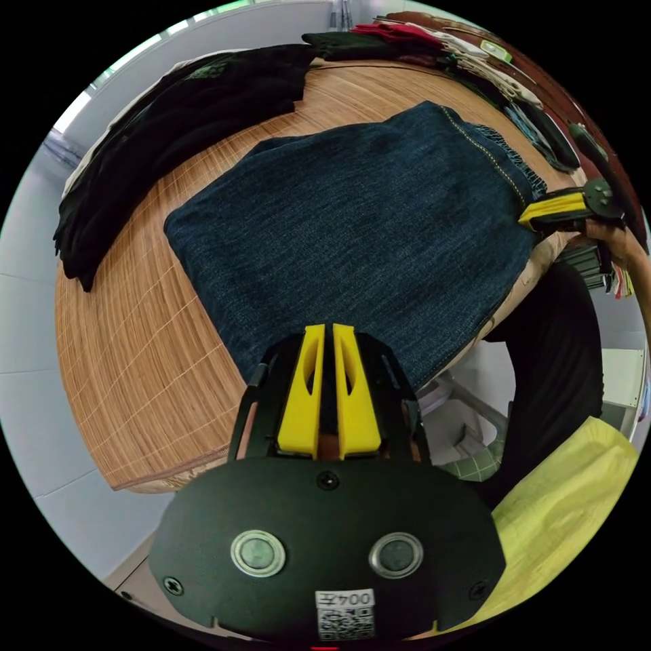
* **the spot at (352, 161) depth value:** 20 cm
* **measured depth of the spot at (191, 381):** 22 cm
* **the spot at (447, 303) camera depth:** 19 cm
